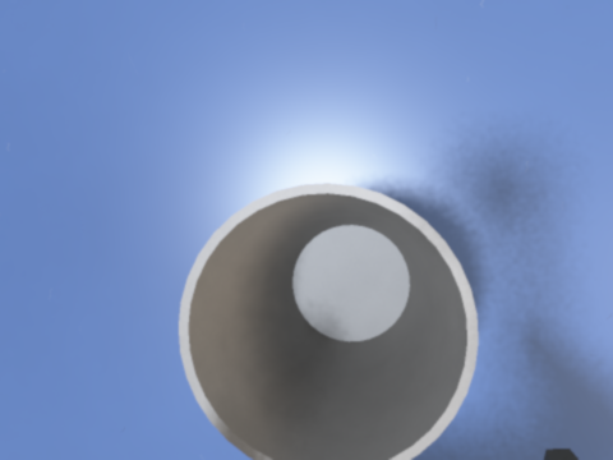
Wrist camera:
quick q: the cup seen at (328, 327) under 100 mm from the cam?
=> no
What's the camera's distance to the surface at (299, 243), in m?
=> About 0.264 m from the camera.
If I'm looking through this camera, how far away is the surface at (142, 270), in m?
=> 0.297 m.
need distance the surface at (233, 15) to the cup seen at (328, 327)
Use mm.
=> Just about 158 mm.
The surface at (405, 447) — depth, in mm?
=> Maybe 170 mm.
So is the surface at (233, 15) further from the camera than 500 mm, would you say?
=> no
